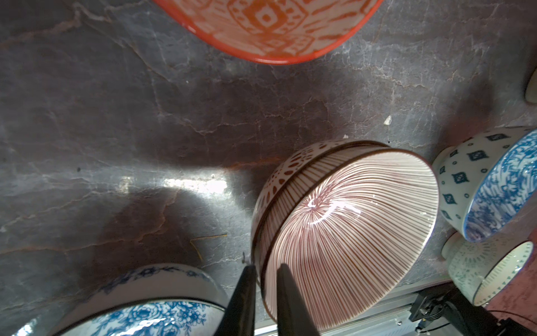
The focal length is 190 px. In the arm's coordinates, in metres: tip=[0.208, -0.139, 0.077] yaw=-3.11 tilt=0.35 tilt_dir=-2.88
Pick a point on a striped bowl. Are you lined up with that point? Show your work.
Striped bowl: pixel (345, 217)
Where the gripper would land: (238, 202)
Error right in the image ≈ 0.079 m
Error up in the image ≈ -0.009 m
Image right, in the arm's axes = (cos(yaw), sin(yaw)) = (cos(-3.11), sin(-3.11)) = (-1.000, -0.032)
Image up, in the arm's axes = (-sin(yaw), cos(yaw)) = (0.032, -1.000)
Move = error right * image right + error up * image up = 0.079 * (-1.000, -0.032) + (-0.009) * (0.032, -1.000) = (-0.079, 0.006) m
Goal = tip + move = (0.208, -0.139) + (-0.079, 0.006) = (0.129, -0.133) m
Length of the move = sqrt((-0.079)^2 + 0.006^2) = 0.079 m
Lined up (within 0.02 m)? 0.079 >= 0.02, so no
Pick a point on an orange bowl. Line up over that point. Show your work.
Orange bowl: pixel (271, 32)
Where the gripper would land: (238, 202)
Error right in the image ≈ 0.017 m
Error up in the image ≈ 0.105 m
Image right, in the arm's axes = (cos(yaw), sin(yaw)) = (cos(-3.11), sin(-3.11)) = (-1.000, -0.032)
Image up, in the arm's axes = (-sin(yaw), cos(yaw)) = (0.032, -1.000)
Move = error right * image right + error up * image up = 0.017 * (-1.000, -0.032) + 0.105 * (0.032, -1.000) = (-0.014, -0.106) m
Goal = tip + move = (0.208, -0.139) + (-0.014, -0.106) = (0.194, -0.245) m
Length of the move = sqrt((-0.014)^2 + (-0.106)^2) = 0.107 m
Already lined up (within 0.02 m)? 0.107 >= 0.02, so no
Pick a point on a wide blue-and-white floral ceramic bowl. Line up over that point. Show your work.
Wide blue-and-white floral ceramic bowl: pixel (485, 170)
Where the gripper would land: (238, 202)
Error right in the image ≈ 0.203 m
Error up in the image ≈ 0.018 m
Image right, in the arm's axes = (cos(yaw), sin(yaw)) = (cos(-3.11), sin(-3.11)) = (-1.000, -0.032)
Image up, in the arm's axes = (-sin(yaw), cos(yaw)) = (0.032, -1.000)
Move = error right * image right + error up * image up = 0.203 * (-1.000, -0.032) + 0.018 * (0.032, -1.000) = (-0.202, -0.024) m
Goal = tip + move = (0.208, -0.139) + (-0.202, -0.024) = (0.006, -0.163) m
Length of the move = sqrt((-0.202)^2 + (-0.024)^2) = 0.203 m
Already lined up (within 0.02 m)? 0.203 >= 0.02, so no
